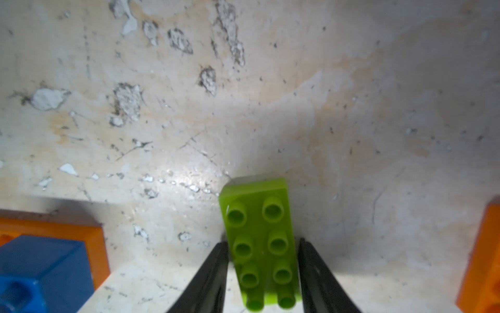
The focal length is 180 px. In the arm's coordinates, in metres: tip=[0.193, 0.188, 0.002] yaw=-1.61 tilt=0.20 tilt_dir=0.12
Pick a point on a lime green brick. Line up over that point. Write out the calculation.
Lime green brick: pixel (257, 217)
Spot straight below the gripper: (258, 252)
Error right in the picture ~ 0.000 m
Error up in the picture ~ 0.029 m
Picture right, in the arm's axes = (cos(yaw), sin(yaw)) = (cos(-1.61), sin(-1.61)) = (-0.039, -0.999)
Picture up, in the arm's axes = (-sin(yaw), cos(yaw)) = (0.999, -0.039)
Move = error right * picture right + error up * picture up = 0.000 * (-0.039, -0.999) + 0.029 * (0.999, -0.039) = (0.029, -0.001) m
New position = tip + move = (0.193, 0.188) + (0.029, -0.001) = (0.222, 0.187) m
Distance to move = sqrt(0.029**2 + (-0.001)**2) = 0.029 m
Already lined up (within 0.02 m)? 0.029 >= 0.02, so no
